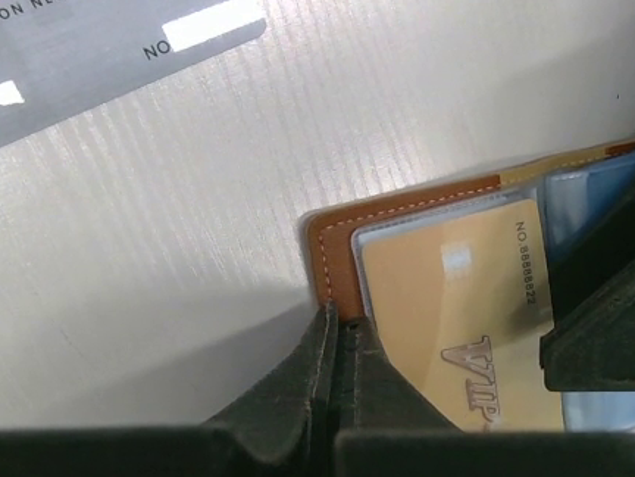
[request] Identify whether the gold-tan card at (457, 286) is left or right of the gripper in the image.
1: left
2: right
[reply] 2: right
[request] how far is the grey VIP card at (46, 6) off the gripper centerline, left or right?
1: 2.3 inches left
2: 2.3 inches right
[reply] 1: 2.3 inches left
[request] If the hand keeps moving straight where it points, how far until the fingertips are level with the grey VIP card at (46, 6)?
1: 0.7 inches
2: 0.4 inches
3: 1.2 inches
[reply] 3: 1.2 inches
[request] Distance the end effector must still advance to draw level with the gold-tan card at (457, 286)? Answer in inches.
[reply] 0.5 inches
